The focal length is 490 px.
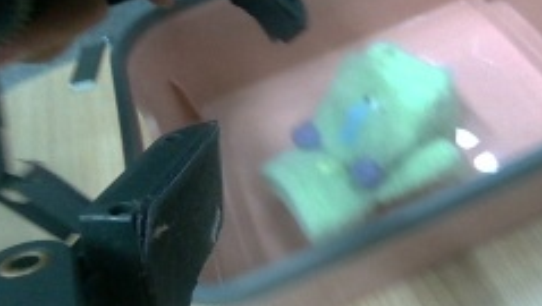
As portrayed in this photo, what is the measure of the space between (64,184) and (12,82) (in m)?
0.331

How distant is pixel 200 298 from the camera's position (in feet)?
0.601

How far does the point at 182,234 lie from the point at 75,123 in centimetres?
33.5

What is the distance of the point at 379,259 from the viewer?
0.211 m

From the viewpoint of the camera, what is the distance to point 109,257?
70mm

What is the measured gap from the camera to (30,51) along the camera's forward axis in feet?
0.669

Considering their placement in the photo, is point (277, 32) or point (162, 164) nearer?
point (162, 164)

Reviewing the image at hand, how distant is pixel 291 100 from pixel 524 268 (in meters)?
0.182

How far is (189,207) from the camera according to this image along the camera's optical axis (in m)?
0.084

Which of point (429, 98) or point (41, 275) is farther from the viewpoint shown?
point (429, 98)

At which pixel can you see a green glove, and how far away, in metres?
[370,134], 0.253 metres

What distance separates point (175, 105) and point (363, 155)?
13.7cm

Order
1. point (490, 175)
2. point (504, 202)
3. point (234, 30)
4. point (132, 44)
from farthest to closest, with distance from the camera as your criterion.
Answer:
point (234, 30) > point (132, 44) > point (504, 202) > point (490, 175)

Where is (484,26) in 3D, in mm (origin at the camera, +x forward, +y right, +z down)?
(330, 151, -90)

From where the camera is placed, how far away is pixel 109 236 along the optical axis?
69 millimetres

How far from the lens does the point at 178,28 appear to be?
31.2 cm

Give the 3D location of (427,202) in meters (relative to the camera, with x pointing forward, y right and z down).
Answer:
(0.179, 0.059, 0.019)

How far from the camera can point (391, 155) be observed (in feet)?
0.806
